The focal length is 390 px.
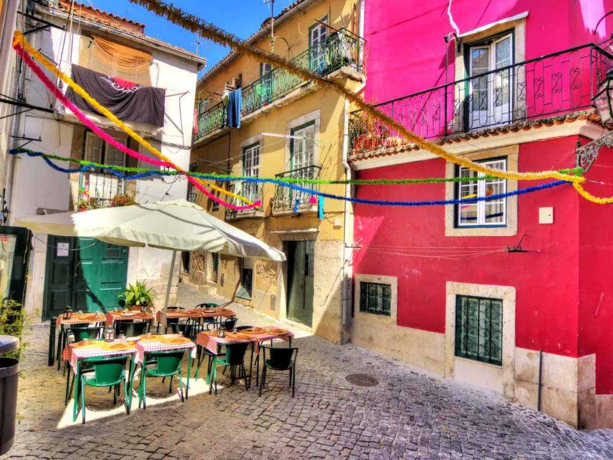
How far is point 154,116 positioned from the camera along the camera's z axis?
10.7m

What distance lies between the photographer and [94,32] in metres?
10.7

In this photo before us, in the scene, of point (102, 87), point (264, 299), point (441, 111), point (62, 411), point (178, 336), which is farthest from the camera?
point (264, 299)

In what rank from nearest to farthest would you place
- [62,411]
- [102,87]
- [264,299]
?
[62,411]
[102,87]
[264,299]

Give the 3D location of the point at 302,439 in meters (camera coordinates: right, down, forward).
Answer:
(-0.05, 2.54, 4.68)

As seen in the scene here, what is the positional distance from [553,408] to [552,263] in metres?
2.20

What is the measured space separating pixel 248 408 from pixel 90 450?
2.02 meters

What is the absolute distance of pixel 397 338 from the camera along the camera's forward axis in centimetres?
824

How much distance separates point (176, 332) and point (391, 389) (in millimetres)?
4261

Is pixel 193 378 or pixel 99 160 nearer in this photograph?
pixel 193 378

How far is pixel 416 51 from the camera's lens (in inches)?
340

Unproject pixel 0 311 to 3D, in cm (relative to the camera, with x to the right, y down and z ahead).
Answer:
(-363, 97, 456)

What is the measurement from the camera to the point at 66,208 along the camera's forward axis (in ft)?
32.6

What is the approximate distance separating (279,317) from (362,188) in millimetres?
4800

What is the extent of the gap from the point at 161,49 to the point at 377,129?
732 centimetres

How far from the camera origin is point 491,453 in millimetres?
4676

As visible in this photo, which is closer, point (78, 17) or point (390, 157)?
point (390, 157)

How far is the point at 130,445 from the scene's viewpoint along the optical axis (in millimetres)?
4219

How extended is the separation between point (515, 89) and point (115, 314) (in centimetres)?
840

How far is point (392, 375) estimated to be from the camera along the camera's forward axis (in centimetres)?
735

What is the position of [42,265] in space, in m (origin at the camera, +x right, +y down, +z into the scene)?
(-6.60, 0.88, 9.63)

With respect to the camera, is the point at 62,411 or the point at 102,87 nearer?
the point at 62,411

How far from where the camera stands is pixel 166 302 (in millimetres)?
6648
